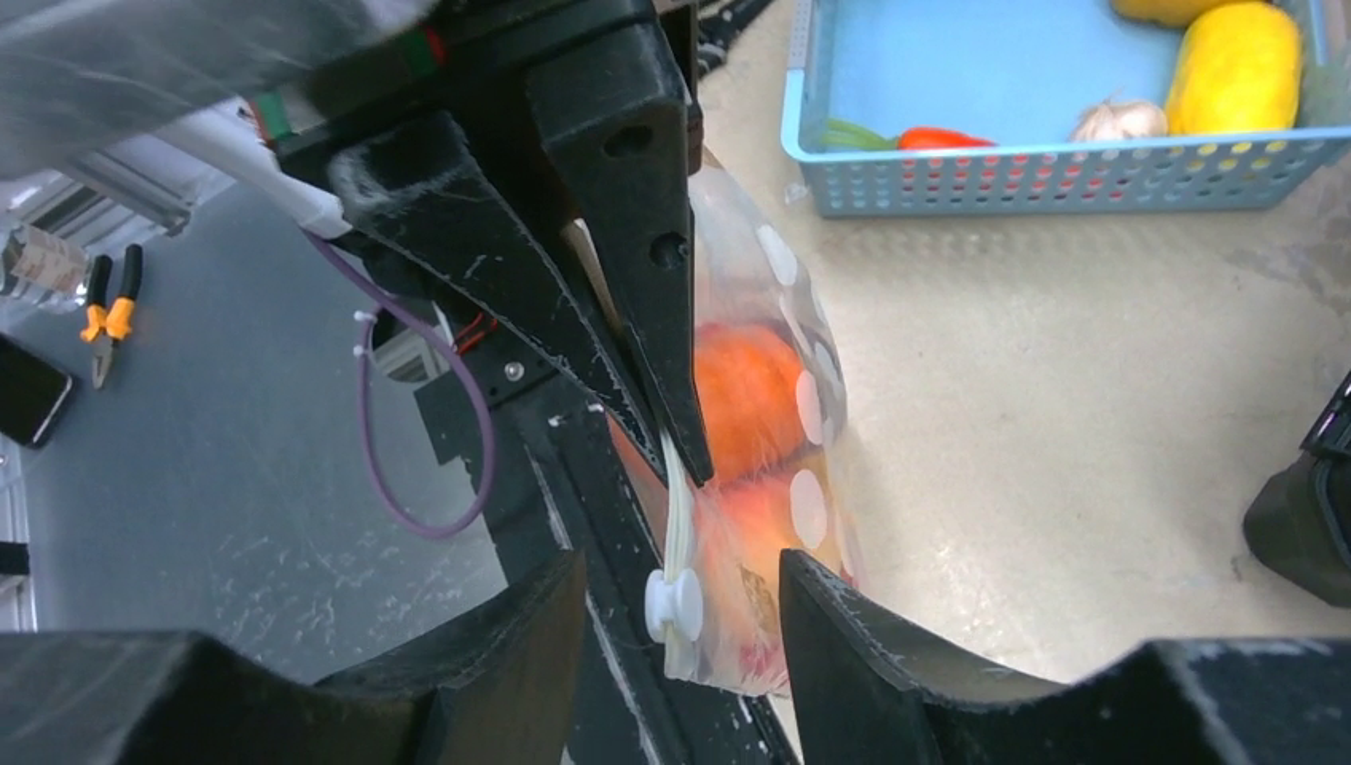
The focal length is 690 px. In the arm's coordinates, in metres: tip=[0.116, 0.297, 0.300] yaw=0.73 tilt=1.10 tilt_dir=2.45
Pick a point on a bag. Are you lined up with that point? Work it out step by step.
Bag: pixel (762, 510)
Going straight down, the gripper lands at: (693, 567)
Error right in the image ≈ 0.005 m
Error up in the image ≈ 0.025 m
Image right, in the arm's axes = (cos(yaw), sin(yaw)) = (cos(0.73), sin(0.73)) = (0.745, 0.667)
Image up, in the arm's axes = (-sin(yaw), cos(yaw)) = (-0.667, 0.745)
Move = error right × image right + error up × image up = 0.005 × (0.745, 0.667) + 0.025 × (-0.667, 0.745) = (-0.013, 0.022) m
Goal = tip + move = (0.116, 0.297) + (-0.013, 0.022) = (0.103, 0.319) m
Distance to move = √((-0.013)² + 0.022²) = 0.026 m
Lined up (within 0.02 m)? 0.026 ≥ 0.02, so no
